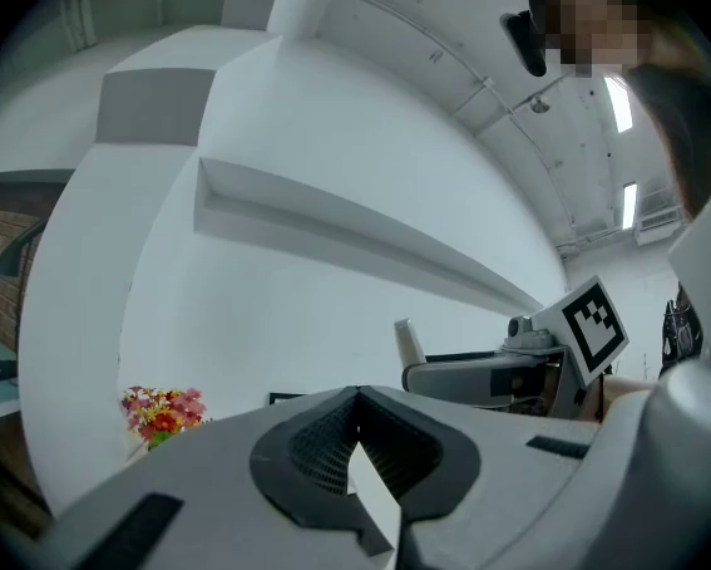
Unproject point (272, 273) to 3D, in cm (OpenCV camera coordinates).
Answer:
(-25.3, -3.8, 55.4)

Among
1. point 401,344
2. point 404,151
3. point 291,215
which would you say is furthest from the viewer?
point 404,151

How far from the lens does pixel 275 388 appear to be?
1.567 ft

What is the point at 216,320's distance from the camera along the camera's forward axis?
452 millimetres

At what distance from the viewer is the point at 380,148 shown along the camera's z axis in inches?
26.83

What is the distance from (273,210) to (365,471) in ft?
2.961

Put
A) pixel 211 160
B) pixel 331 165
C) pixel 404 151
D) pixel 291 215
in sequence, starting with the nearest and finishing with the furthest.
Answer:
pixel 211 160 < pixel 331 165 < pixel 291 215 < pixel 404 151

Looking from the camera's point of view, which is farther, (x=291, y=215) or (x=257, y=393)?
(x=291, y=215)

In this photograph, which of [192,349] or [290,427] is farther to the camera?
[192,349]

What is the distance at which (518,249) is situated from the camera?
1232mm

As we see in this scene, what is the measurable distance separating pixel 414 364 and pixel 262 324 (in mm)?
485

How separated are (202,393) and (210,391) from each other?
2.3 cm

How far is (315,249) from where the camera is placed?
634 millimetres

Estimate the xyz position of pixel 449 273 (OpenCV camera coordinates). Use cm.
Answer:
(49.5, -6.6, 94.1)

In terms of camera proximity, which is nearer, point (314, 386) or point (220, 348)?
point (220, 348)

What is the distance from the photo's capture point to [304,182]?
486 millimetres

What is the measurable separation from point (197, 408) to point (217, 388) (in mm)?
242

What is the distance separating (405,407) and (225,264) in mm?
596

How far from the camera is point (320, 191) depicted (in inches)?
20.18

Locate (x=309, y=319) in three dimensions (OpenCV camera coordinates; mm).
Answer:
(-144, 107, 572)

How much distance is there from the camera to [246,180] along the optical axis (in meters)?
0.468

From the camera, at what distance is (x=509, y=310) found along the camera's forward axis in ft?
4.064

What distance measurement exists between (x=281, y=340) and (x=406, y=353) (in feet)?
1.525
